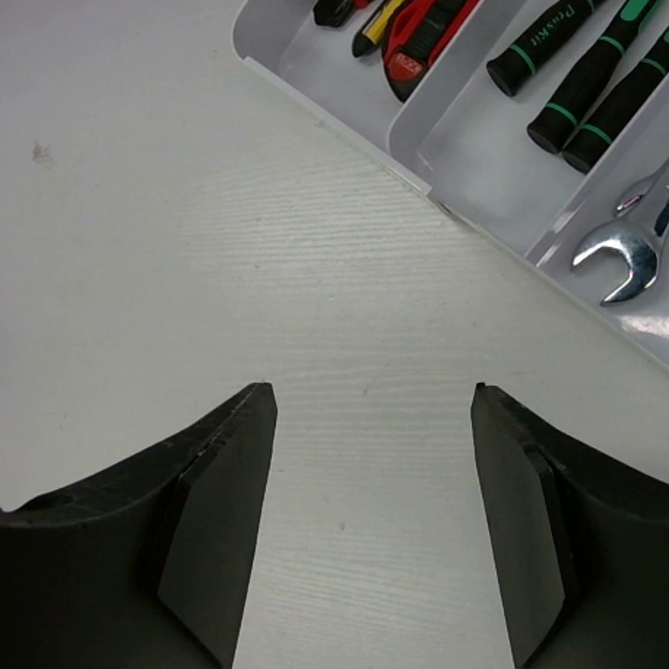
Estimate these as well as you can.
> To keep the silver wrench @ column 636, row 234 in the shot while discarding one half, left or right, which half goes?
left
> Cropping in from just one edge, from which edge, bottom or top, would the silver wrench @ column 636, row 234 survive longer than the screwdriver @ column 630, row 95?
top
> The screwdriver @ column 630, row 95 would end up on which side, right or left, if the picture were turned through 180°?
left
